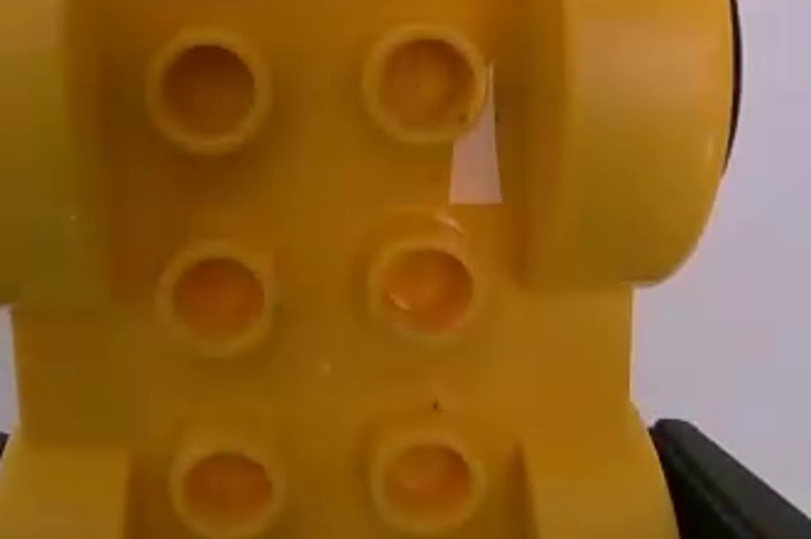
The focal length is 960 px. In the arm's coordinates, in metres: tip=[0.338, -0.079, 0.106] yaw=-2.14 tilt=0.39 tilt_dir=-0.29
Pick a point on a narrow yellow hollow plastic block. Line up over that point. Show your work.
Narrow yellow hollow plastic block: at (331, 469)
Where the gripper would land: (332, 483)
Gap right in the picture ≈ 0.002 m
Gap up in the picture ≈ 0.008 m
Picture right, in the arm's axes = (cos(yaw), sin(yaw)) = (cos(-2.14), sin(-2.14)) = (-0.539, -0.842)
Picture up, in the arm's axes = (-sin(yaw), cos(yaw)) = (0.842, -0.539)
Move = gap right · picture right + gap up · picture up = 0.002 · (-0.539, -0.842) + 0.008 · (0.842, -0.539) = (0.006, -0.006) m
Goal = tip + move = (0.338, -0.079) + (0.006, -0.006) = (0.344, -0.085) m
Distance to move = √(0.006² + (-0.006)²) = 0.008 m
Already lined up (within 0.02 m)? 0.008 < 0.02, so yes
